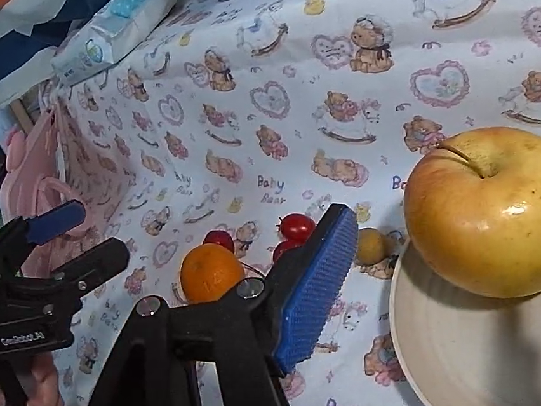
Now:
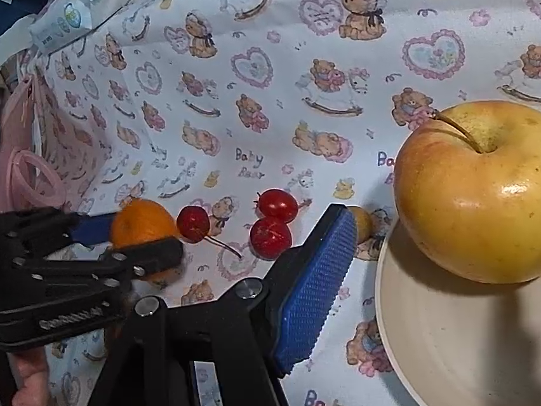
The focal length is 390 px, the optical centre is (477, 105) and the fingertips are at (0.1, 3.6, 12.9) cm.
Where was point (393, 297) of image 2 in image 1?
[406, 311]
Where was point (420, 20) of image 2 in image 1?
[425, 53]
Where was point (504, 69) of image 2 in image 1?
[507, 95]
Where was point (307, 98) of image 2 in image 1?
[323, 128]
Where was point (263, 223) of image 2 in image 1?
[285, 245]
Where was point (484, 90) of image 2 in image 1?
[490, 116]
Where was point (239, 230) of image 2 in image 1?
[262, 252]
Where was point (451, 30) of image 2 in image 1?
[455, 60]
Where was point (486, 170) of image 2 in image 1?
[485, 194]
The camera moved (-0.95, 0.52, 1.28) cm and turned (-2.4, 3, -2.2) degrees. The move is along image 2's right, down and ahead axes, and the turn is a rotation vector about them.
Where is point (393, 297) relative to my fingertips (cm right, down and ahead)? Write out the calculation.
Same point in image 1: (406, 311)
Lens distortion: significant, but it mostly cancels in the depth
Without the rotation = (406, 311) rotated by (2.4, -3, 2.2) degrees = (379, 290)
Disparity in x = 379 − 393 = -14 px
Pixels from centre = 379 − 477 = -98 px
Depth = (focal length × move right − pixels from centre × move ahead) ÷ disparity = (390 × (-0.95) − (-98) × 1.28) ÷ (-14) = (-370.5 − (-125.44)) ÷ (-14) = -245.06 ÷ (-14) = 17.5 cm
Right of the camera ≈ -4.2 cm
Down from the camera ≈ 9.6 cm
From the fingertips = (right, down, depth) − fingertips = (-4.2, 9.6, 17.5) − (0.1, 3.6, 12.9) = (-4.3, 6.0, 4.6) cm
Between the fingers? no
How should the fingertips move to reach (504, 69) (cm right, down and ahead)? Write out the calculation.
Same point in image 1: (507, 95)
Lens distortion: small
Without the rotation = (507, 95) rotated by (2.4, -3, 2.2) degrees = (487, 79)
Disparity in x = 487 − 504 = -17 px
Pixels from centre = 487 − 477 = 10 px
Depth = (focal length × move right − pixels from centre × move ahead) ÷ disparity = (390 × (-0.95) − 10 × 1.28) ÷ (-17) = (-370.5 − 12.8) ÷ (-17) = -383.3 ÷ (-17) = 22.5 cm
Right of the camera = (x − centre x) × depth ÷ focal length = (504 − 477) × 22.5 ÷ 390 = 1.6 cm
Down from the camera = (y − centre y) × depth ÷ focal length = (69 − 105) × 22.5 ÷ 390 = -2.1 cm
From the fingertips = (right, down, depth) − fingertips = (1.6, -2.1, 22.5) − (0.1, 3.6, 12.9) = (1.5, -5.7, 9.6) cm
Between the fingers? no
